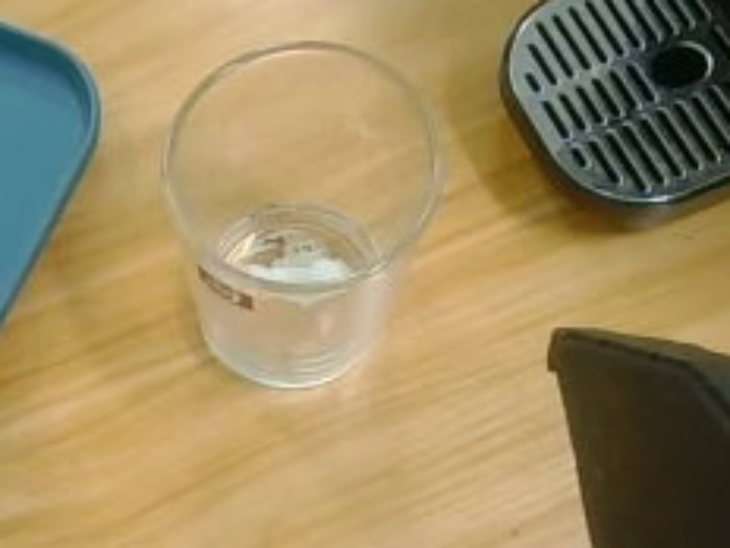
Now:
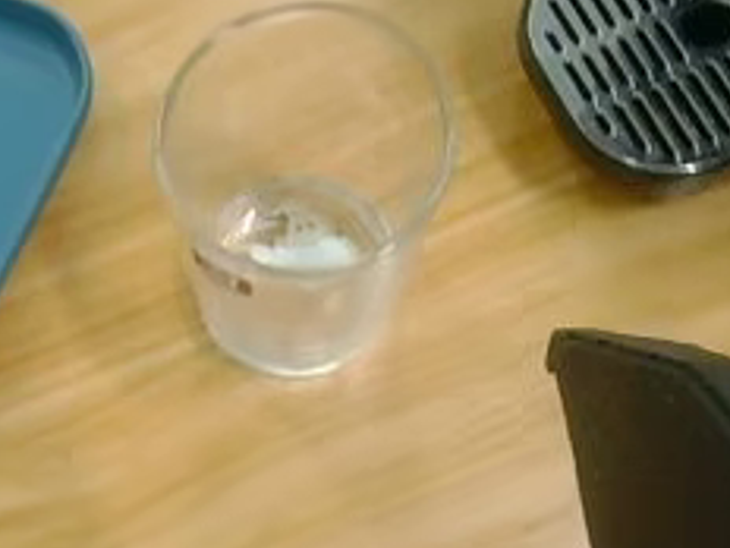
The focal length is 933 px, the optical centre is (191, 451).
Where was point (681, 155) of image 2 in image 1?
[651, 187]
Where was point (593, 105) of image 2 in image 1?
[569, 140]
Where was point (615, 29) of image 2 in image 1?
[589, 71]
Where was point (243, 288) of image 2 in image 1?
[245, 302]
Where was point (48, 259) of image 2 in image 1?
[58, 279]
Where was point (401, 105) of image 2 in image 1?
[391, 137]
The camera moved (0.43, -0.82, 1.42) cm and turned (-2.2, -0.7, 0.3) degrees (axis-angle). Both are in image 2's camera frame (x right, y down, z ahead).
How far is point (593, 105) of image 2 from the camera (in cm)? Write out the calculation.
Same point in image 1: (569, 140)
Lens distortion: small
With the camera's turn undone = (569, 140) rotated by (2.2, 0.7, -0.3) degrees = (586, 96)
Shift in y = 96 - 105 = -9 px, too small to triangulate
Depth ≈ 28.0 cm
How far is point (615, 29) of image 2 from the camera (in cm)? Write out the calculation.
Same point in image 1: (589, 71)
Lens distortion: small
With the camera's turn undone = (589, 71) rotated by (2.2, 0.7, -0.3) degrees = (607, 24)
Shift in x = 607 - 615 = -8 px, too small to triangulate
Depth ≈ 28.4 cm
